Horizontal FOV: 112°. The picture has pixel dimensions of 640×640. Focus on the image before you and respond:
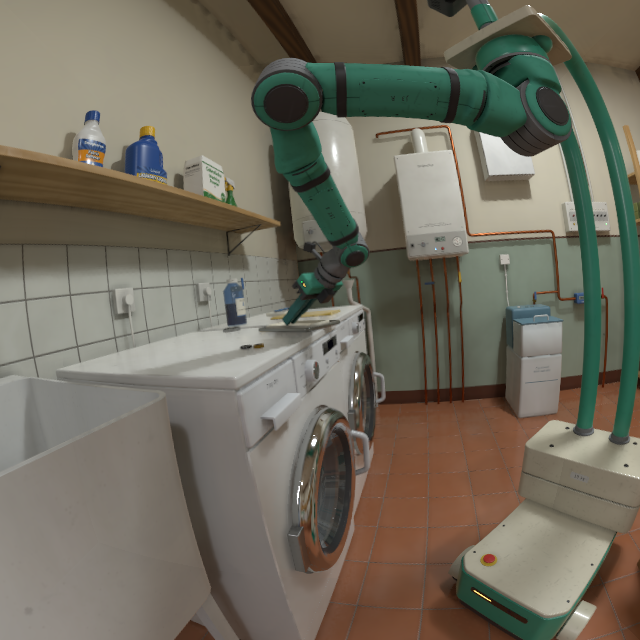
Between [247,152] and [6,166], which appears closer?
[6,166]

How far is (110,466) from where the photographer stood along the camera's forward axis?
25.8 centimetres

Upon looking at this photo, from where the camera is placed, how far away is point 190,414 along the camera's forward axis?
1.627ft

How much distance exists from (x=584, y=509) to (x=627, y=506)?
144 mm

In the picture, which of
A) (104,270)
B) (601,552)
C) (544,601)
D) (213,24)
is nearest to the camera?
(544,601)

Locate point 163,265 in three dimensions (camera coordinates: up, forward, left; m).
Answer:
(0.206, 1.135, 0.592)

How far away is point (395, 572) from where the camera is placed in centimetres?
86.6

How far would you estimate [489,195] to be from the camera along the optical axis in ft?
6.73

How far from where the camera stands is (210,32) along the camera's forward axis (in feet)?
4.41

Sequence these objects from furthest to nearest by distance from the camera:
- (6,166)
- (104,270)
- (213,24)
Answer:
1. (213,24)
2. (104,270)
3. (6,166)

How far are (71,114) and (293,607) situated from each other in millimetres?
1473

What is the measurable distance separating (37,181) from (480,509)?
1.82 m

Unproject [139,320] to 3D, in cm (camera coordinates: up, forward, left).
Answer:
(-0.2, 100.6, 61.6)

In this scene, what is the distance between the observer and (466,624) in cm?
58.1

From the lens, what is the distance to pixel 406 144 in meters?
2.17

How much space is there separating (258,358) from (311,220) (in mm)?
1498

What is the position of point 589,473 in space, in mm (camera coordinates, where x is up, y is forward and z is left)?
(-430, 630, -756)

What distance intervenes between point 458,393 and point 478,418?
36.9cm

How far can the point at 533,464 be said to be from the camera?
2.644 feet

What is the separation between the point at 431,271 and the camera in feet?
7.04

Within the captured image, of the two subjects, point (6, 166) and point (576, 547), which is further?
point (576, 547)

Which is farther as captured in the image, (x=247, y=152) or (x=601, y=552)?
(x=247, y=152)

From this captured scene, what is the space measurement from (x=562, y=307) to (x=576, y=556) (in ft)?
6.53
